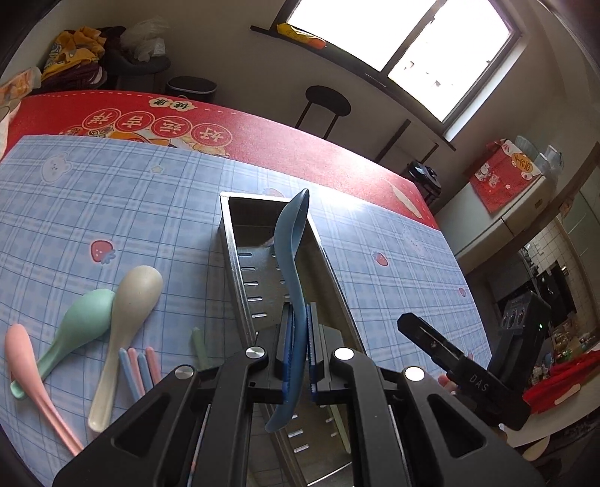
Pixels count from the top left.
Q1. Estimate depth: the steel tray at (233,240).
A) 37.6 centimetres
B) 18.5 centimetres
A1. B

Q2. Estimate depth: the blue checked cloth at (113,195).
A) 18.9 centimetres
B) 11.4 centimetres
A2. A

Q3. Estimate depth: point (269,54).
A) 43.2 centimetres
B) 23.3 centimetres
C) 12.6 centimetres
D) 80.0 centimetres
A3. D

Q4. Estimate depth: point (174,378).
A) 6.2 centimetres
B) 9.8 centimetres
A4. A

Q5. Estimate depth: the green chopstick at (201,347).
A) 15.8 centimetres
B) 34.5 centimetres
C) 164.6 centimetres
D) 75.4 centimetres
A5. A

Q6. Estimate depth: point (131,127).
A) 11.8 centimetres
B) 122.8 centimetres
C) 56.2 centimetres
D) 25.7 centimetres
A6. D

